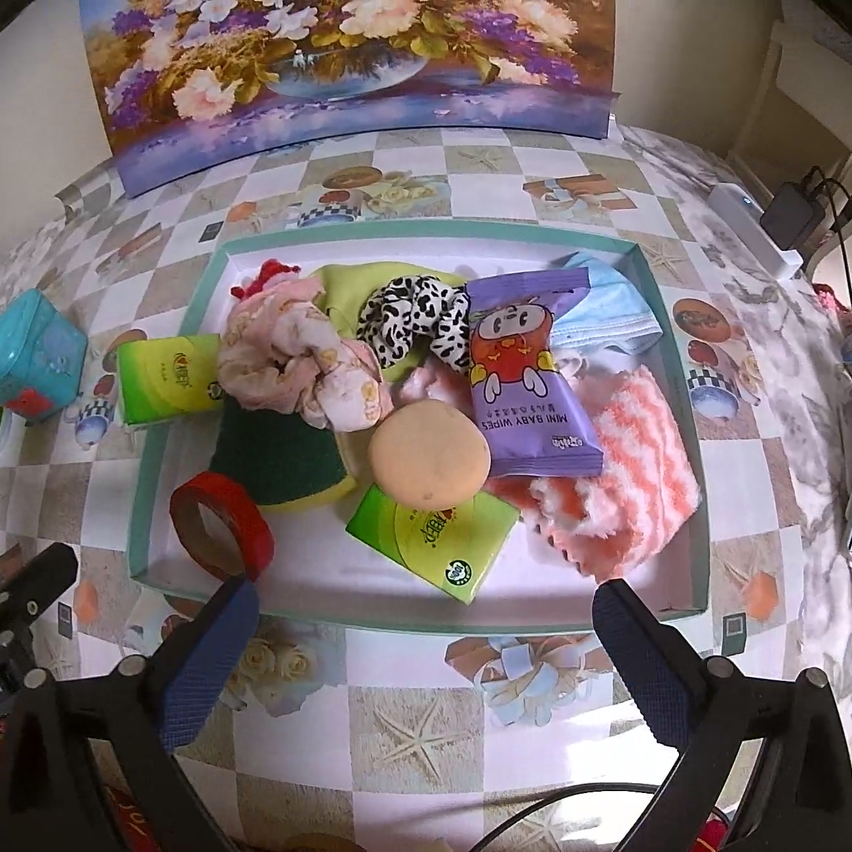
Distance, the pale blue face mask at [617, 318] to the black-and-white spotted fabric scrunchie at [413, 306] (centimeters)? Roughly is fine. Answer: Roughly 12 cm
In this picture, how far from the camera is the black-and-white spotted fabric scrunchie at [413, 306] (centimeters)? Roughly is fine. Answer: Roughly 18 cm
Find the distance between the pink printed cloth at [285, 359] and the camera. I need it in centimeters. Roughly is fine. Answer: Roughly 17 cm
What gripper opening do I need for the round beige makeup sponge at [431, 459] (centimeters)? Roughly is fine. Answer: Roughly 5 cm
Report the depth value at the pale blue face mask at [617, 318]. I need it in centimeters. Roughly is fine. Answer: Roughly 20 cm
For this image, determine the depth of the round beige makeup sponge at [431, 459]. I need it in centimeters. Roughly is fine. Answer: Roughly 16 cm
